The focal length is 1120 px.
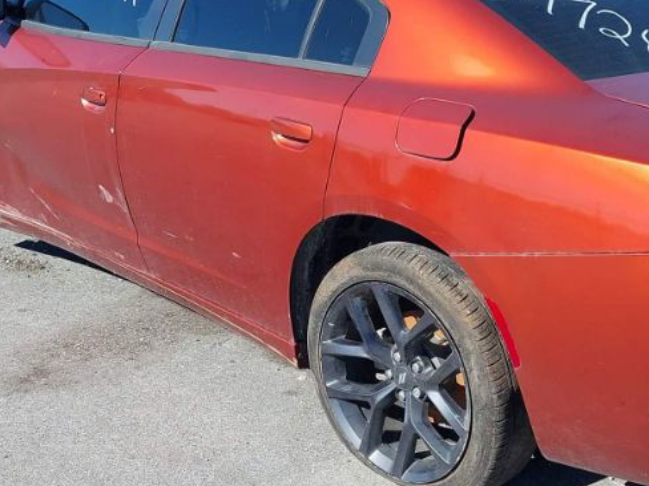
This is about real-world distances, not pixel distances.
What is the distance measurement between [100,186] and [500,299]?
200cm

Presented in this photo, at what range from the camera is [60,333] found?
184 inches

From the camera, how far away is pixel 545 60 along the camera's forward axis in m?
2.96

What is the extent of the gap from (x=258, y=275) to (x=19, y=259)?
7.62 feet

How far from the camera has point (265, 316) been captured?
375 centimetres

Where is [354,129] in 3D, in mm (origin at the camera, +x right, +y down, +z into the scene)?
(86, -318, 3153)

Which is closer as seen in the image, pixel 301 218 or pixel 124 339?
pixel 301 218

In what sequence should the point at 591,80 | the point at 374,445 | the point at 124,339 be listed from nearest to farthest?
the point at 591,80 < the point at 374,445 < the point at 124,339

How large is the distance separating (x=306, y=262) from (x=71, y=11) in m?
1.70

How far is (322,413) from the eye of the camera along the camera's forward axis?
12.9 ft

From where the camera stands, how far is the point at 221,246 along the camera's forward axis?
3.79m

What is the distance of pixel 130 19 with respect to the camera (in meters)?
4.19

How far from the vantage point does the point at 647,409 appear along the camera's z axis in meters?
2.60

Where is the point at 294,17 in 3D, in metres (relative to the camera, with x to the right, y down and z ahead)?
(-0.09, -0.71, 3.56)

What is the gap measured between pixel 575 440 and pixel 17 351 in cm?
252

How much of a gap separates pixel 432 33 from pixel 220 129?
83cm

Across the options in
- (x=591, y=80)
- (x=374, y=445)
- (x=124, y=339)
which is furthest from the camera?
(x=124, y=339)

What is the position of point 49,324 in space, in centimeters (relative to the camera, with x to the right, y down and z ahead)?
(-113, 34, 478)

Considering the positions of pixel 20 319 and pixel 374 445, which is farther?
pixel 20 319

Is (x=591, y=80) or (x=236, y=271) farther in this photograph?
(x=236, y=271)

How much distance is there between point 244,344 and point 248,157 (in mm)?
1206

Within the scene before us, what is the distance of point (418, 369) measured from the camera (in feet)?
10.6

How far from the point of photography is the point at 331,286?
3392mm
